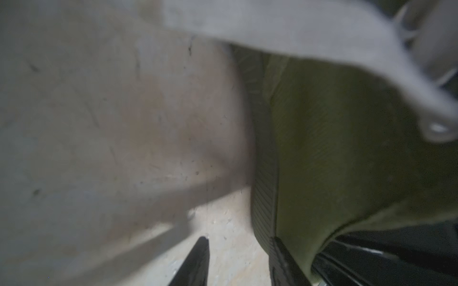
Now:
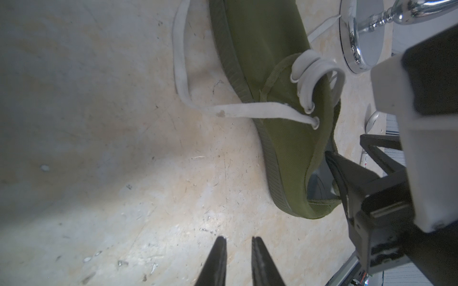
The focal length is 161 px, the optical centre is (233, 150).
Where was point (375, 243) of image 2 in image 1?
moved
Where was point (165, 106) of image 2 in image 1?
[65, 72]
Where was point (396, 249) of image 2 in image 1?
moved
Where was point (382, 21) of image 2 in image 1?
out of view
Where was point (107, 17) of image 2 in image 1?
out of view
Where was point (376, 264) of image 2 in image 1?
moved
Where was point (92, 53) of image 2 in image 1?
out of view
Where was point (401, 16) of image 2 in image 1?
out of view
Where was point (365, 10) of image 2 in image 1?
out of view
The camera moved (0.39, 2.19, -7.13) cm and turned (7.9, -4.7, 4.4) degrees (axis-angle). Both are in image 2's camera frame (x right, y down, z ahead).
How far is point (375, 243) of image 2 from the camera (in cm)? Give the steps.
Match in image 1: it moved, so can't triangulate
Estimated depth ≈ 9.1 cm
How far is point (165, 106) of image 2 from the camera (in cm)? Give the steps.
Match in image 1: (65, 72)
Lens distortion: small
Without the rotation = (65, 72) rotated by (-7.9, 4.7, -4.4) degrees = (93, 113)
Disparity in x = 93 - 165 = -72 px
Pixels from centre = 93 - 233 = -140 px
Depth = (focal length × move right - pixels from centre × move ahead) / disparity = (161 × 0.39 - (-140) × (-7.13)) / (-72) = (62.79 - 998.2) / (-72) = -935.41 / (-72) = 13.0 cm
